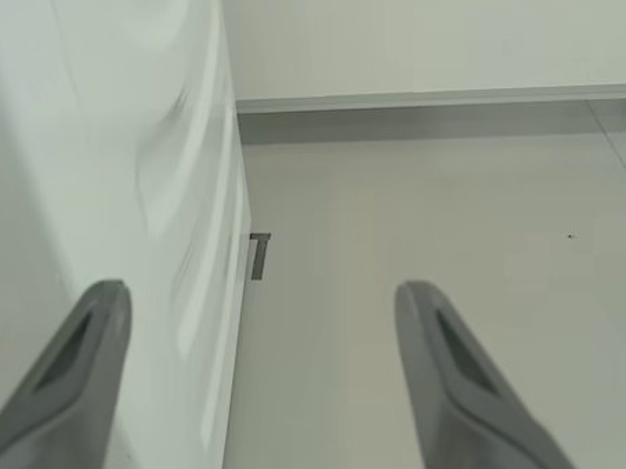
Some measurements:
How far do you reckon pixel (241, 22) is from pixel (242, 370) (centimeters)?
43.0 cm

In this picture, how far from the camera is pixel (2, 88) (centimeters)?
19.9 cm

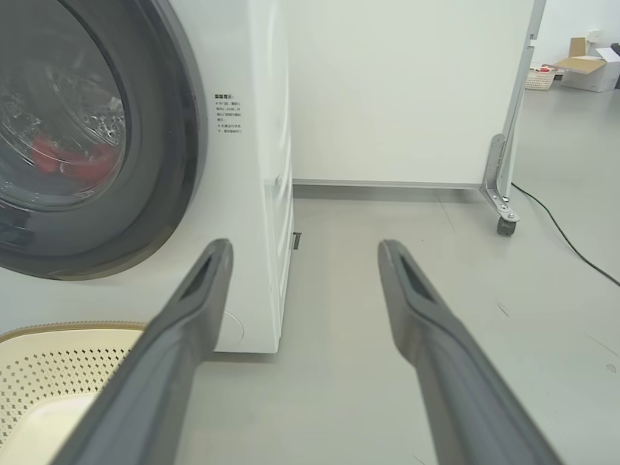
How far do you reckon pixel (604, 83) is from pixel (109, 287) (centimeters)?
330.7 cm

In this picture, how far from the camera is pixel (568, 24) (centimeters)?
274.4 cm

